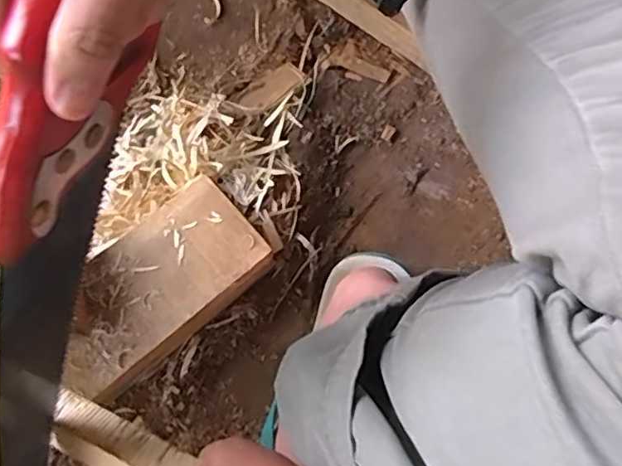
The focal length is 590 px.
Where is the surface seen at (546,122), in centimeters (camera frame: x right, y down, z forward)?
(7.2, -3.5, 19.4)

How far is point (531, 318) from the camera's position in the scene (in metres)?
0.176

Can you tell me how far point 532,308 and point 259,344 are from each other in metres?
0.404

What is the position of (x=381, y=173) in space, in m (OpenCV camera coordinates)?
(0.068, -0.060, 0.605)

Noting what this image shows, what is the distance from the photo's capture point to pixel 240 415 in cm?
53.8

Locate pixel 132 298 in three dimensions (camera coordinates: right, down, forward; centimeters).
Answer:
(-15.1, 5.5, 48.8)

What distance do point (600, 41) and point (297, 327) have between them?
16.28 inches

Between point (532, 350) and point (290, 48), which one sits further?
point (290, 48)

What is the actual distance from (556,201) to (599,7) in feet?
0.278

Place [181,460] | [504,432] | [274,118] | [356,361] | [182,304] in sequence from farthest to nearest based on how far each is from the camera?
[274,118] > [182,304] > [181,460] > [356,361] > [504,432]

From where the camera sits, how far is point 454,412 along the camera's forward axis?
0.635ft

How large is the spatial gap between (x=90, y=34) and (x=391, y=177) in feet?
1.474

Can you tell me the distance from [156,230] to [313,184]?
0.523 feet

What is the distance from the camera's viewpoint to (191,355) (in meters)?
0.531

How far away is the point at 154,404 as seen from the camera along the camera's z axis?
20.58 inches

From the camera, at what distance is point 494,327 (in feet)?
0.631

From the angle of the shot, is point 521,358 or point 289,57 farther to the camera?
point 289,57

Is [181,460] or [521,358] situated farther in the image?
[181,460]

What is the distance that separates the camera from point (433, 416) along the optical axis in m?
0.211

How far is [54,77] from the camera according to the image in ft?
0.621

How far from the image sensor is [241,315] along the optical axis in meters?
0.547

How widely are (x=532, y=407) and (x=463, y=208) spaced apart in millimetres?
447

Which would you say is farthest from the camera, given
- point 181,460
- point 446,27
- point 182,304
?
point 182,304
